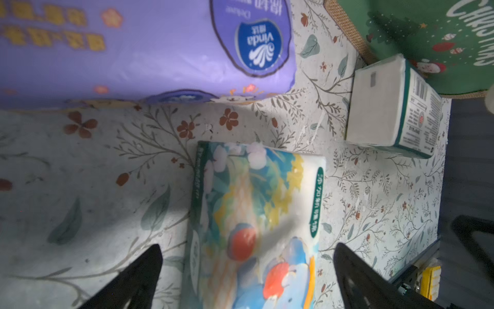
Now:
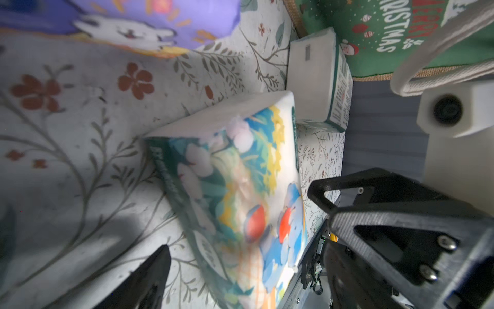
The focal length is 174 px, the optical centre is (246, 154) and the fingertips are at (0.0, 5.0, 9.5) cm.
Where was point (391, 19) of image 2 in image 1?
[486, 33]
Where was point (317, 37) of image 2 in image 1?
[384, 64]
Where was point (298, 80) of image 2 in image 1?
[362, 106]
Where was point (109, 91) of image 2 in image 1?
[215, 125]
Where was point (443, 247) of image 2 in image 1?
out of view
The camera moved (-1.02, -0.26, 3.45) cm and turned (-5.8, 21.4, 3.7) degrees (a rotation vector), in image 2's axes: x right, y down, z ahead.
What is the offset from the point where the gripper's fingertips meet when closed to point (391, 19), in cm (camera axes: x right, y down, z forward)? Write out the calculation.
Same point in image 1: (486, 33)
Lens distortion: small
Without the rotation = (486, 33) rotated by (5.8, -21.4, -3.7) degrees = (360, 39)
Disparity in x = 360 - 391 = -31 px
Pixels from centre = 360 - 246 = 114 px
Depth = (focal length × move right - pixels from centre × move ahead) / disparity = (174 × (-1.02) - 114 × 3.45) / (-31) = (-177.48 - 393.3) / (-31) = -570.78 / (-31) = 18.4 cm
Right of the camera ≈ 15.3 cm
Down from the camera ≈ -13.4 cm
Offset = (right, down, depth) - fingertips = (15.3, -13.4, 18.4) - (0.0, 5.0, 9.5) = (15.3, -18.4, 8.9) cm
Would the fingertips close on that exact spot? no
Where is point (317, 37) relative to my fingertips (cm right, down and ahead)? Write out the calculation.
Same point in image 1: (384, 64)
Lens distortion: small
Without the rotation = (384, 64) rotated by (5.8, -21.4, -3.7) degrees = (298, 54)
Disparity in x = 298 - 317 = -19 px
Pixels from centre = 298 - 246 = 52 px
Depth = (focal length × move right - pixels from centre × move ahead) / disparity = (174 × (-1.02) - 52 × 3.45) / (-19) = (-177.48 - 179.4) / (-19) = -356.88 / (-19) = 18.8 cm
Right of the camera ≈ 7.6 cm
Down from the camera ≈ -11.9 cm
Offset = (right, down, depth) - fingertips = (7.6, -11.9, 18.8) - (0.0, 5.0, 9.5) = (7.6, -16.9, 9.3) cm
Would the fingertips close on that exact spot? no
